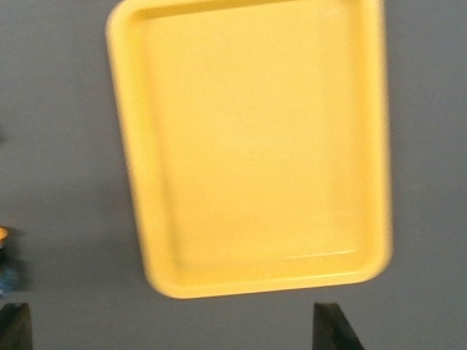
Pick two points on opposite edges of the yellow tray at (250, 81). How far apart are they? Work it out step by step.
Physical size ≈ 26.9 cm
Edge pixels: (126, 150), (385, 121)
Apparent size = √((385 − 126)² + (150 − 121)²) = 261 px
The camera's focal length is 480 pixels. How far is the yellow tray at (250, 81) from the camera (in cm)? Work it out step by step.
Distance = focal length × physical size ÷ apparent size = 480 × 26.9 ÷ 261 = 49.5 cm
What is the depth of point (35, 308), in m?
0.597
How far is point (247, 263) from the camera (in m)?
0.563
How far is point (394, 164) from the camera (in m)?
0.528
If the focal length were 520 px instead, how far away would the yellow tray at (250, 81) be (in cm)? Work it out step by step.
Distance = focal length × physical size ÷ apparent size = 520 × 26.9 ÷ 261 = 53.6 cm
